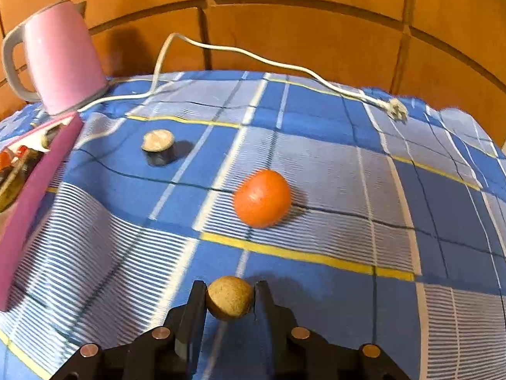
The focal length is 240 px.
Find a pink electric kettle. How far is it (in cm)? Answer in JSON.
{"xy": [65, 71], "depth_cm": 28.7}
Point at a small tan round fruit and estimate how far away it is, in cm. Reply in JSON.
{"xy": [229, 298], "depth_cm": 10.3}
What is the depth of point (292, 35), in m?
0.327
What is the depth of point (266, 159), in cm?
22.1
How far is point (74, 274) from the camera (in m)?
0.121
